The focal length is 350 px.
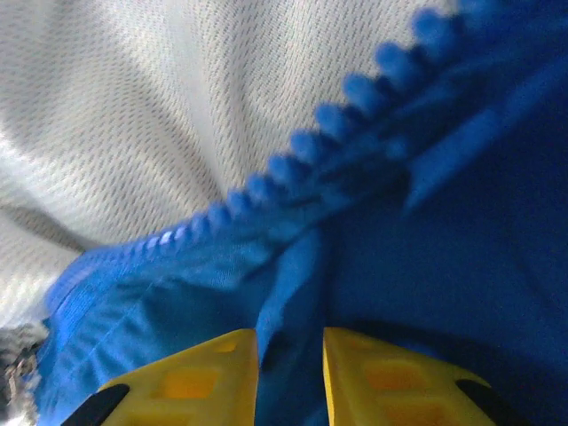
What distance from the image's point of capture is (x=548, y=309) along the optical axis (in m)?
0.070

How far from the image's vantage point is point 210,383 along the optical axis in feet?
0.233

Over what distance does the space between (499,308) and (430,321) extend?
1.4cm

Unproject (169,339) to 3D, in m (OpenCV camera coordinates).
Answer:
(-0.035, 0.038, 0.102)

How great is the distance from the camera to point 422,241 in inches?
3.12

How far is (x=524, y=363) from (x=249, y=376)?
0.058m

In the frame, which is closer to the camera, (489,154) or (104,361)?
(489,154)

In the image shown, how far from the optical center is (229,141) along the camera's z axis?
104 mm

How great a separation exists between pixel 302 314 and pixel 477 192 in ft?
0.165

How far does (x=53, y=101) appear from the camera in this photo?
0.383ft

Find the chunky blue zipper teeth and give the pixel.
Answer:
(306, 146)

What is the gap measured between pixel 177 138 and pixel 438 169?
0.081 metres

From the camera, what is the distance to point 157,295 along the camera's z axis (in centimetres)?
10.5

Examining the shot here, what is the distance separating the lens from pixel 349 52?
0.298 ft

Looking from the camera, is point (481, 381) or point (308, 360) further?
point (308, 360)

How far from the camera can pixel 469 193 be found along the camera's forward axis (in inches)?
2.99

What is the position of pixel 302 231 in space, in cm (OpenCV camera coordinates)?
(0.4, 0.5, 8.9)

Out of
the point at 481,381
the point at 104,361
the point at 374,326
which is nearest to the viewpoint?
the point at 481,381
